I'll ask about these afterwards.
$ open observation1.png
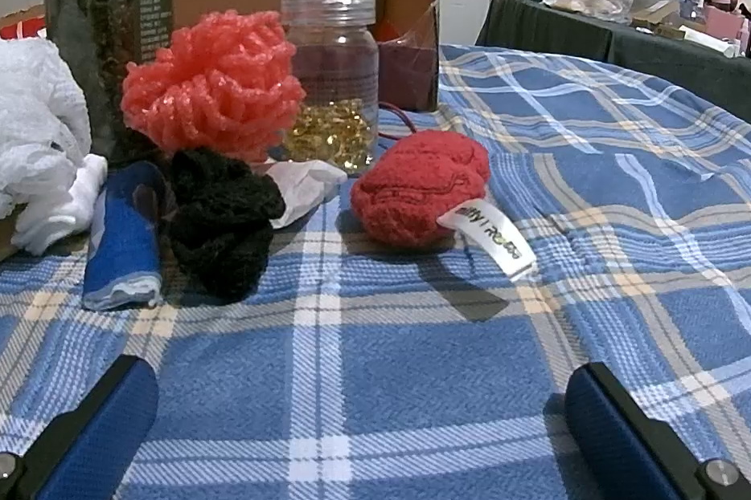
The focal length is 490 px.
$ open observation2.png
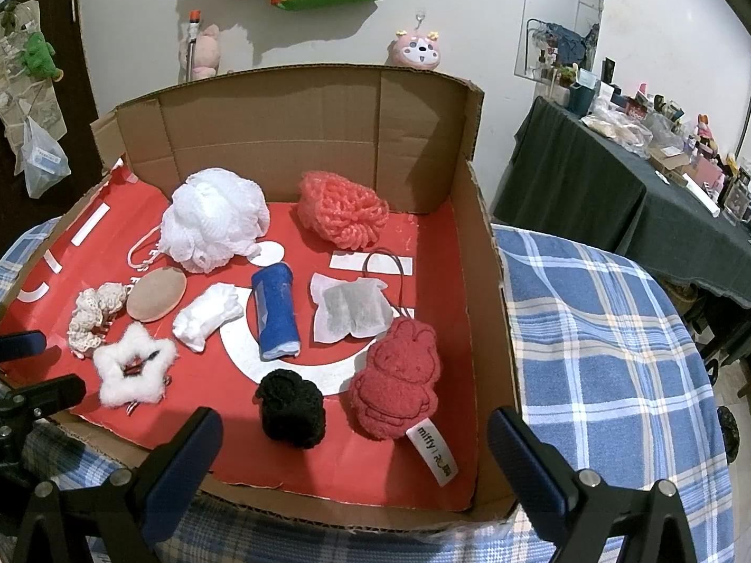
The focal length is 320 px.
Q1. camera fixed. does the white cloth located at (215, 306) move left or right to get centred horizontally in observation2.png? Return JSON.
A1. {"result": "right"}

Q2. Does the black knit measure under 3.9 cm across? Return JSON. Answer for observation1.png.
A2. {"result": true}

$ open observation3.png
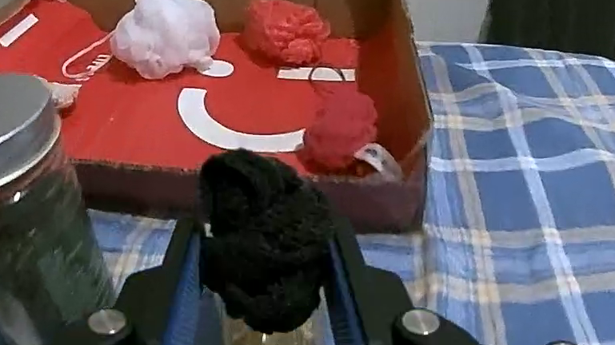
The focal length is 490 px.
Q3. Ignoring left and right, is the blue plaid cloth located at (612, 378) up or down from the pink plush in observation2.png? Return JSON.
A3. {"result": "down"}

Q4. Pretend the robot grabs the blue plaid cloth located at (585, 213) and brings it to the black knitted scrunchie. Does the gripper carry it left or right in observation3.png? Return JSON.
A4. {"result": "left"}

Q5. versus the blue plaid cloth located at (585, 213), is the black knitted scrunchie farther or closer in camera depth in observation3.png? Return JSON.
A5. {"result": "closer"}

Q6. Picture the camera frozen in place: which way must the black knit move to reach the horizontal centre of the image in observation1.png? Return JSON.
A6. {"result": "right"}

